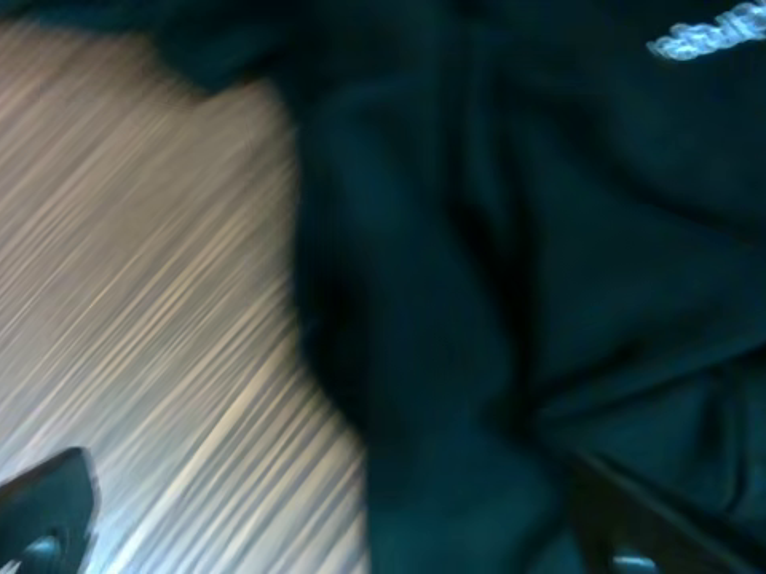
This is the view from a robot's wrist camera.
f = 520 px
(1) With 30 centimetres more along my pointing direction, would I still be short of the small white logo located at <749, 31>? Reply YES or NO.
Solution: NO
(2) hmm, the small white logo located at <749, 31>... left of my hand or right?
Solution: right
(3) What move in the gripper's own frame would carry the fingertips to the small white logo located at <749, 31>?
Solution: right by 13.9 centimetres, up by 7.8 centimetres and forward by 12.6 centimetres
